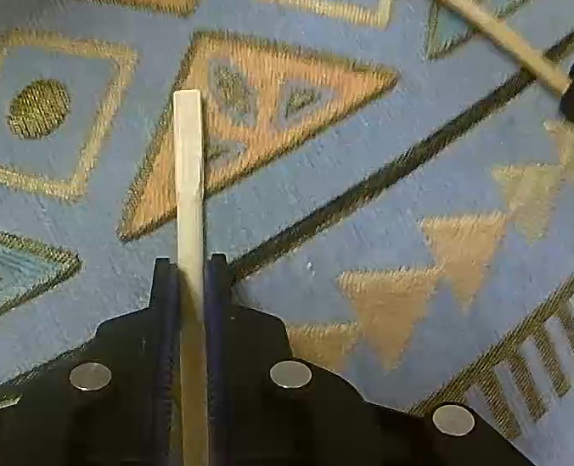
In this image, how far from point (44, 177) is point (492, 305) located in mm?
131

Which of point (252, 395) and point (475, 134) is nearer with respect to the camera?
point (252, 395)

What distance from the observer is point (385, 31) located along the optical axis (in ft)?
0.484

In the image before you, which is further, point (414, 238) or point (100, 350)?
point (414, 238)

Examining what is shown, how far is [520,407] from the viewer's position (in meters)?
0.142

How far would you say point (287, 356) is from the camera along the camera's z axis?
0.096 m

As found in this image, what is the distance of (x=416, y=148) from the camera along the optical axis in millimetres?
145

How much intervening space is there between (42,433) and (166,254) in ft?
0.233

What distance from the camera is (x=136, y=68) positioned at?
5.40 inches

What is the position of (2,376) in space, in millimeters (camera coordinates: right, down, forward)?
(-75, 43, 125)

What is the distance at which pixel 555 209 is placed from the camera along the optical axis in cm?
14.9

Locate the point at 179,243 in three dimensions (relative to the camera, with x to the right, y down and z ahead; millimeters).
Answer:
(-28, 3, 134)

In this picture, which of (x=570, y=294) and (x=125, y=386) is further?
(x=570, y=294)

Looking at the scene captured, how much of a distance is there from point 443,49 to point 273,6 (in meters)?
0.054

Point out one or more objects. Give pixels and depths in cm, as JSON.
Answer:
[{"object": "square-ended chopstick", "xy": [190, 170], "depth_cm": 13.6}]

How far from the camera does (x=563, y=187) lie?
0.493ft

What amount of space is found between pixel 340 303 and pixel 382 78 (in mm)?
64

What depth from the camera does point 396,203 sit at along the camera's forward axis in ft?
0.468
